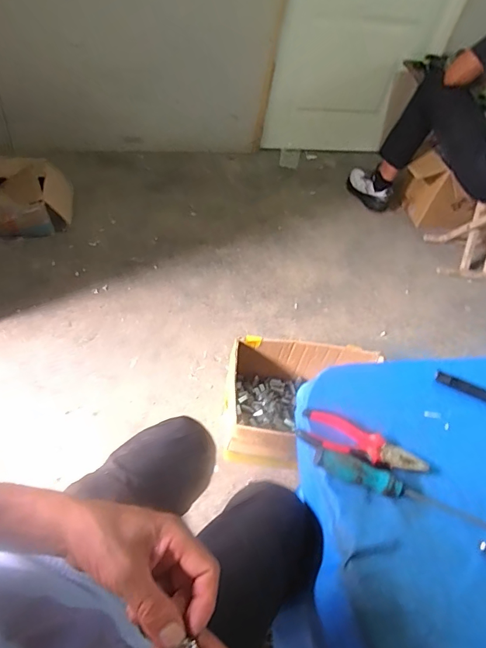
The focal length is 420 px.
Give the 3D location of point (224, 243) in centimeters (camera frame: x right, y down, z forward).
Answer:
(-8.8, -31.8, 178.5)

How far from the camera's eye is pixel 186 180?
2116 mm

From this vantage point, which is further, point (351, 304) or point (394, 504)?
point (351, 304)

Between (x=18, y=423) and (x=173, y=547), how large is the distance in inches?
40.53

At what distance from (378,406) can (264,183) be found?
179.0 centimetres

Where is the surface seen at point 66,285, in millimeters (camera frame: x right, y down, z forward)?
(-661, -139, 1541)

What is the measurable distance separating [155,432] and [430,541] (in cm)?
41.7

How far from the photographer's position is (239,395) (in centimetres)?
127.2

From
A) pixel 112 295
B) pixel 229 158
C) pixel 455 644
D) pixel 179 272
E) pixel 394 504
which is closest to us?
pixel 455 644

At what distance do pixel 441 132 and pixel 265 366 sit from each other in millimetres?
1244

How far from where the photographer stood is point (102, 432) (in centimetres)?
116.1

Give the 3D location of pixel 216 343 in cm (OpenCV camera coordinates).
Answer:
(-9.7, 7.2, 144.0)

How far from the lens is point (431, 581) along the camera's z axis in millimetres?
448

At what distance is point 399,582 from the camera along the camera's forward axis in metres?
0.44

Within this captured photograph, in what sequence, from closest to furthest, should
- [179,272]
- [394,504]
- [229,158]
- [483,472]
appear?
[394,504] < [483,472] < [179,272] < [229,158]

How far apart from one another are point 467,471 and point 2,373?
1.20 meters

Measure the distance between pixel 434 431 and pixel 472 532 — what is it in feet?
0.43

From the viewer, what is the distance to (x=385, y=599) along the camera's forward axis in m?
0.43

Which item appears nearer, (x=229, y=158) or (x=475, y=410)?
(x=475, y=410)

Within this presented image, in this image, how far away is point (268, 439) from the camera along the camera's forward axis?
3.437ft

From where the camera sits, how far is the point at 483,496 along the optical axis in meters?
0.53

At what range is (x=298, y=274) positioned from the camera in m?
1.75

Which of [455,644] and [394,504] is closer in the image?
[455,644]
